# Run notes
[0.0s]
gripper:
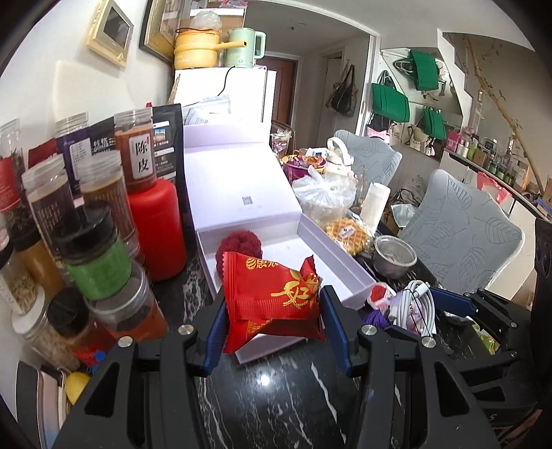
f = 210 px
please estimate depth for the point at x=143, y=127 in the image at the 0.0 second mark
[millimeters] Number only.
214
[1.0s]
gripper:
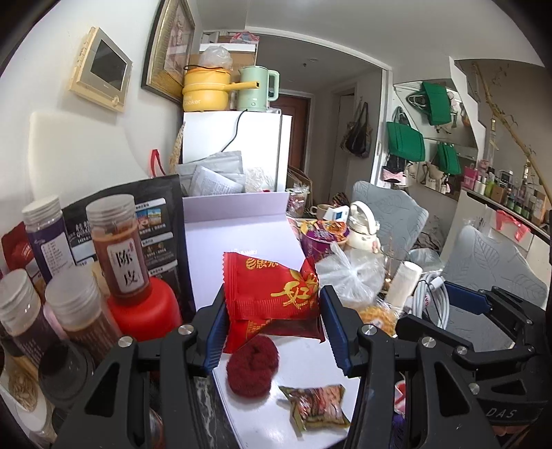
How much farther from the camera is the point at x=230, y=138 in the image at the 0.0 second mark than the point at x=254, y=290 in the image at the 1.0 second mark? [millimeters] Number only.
368
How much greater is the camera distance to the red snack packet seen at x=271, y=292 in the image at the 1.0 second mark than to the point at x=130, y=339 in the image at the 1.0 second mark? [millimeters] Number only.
33
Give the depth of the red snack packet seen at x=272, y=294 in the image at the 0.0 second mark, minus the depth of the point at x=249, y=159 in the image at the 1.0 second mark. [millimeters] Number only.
-838
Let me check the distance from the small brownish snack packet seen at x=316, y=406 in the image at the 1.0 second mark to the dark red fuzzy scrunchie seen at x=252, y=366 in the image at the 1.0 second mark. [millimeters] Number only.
106
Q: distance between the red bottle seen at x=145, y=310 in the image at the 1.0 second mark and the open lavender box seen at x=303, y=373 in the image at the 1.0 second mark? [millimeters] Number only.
256
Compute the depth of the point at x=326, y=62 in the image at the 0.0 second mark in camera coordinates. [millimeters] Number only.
2335
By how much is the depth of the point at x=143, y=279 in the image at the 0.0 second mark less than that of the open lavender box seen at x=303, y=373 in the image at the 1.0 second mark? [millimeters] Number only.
98
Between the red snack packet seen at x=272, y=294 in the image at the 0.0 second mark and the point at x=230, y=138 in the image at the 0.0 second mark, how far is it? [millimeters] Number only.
463
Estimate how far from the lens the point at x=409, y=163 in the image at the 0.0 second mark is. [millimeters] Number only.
1947
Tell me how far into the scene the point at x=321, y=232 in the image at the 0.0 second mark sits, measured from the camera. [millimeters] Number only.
398
